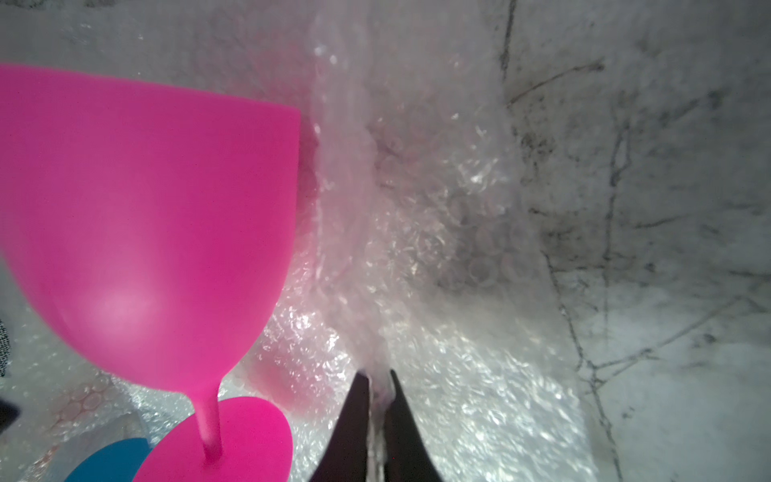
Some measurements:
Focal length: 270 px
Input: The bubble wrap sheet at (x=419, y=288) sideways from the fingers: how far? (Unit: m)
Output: 0.018 metres to the right, roughly.
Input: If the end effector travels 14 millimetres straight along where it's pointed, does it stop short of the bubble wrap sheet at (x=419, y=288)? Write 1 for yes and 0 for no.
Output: 1
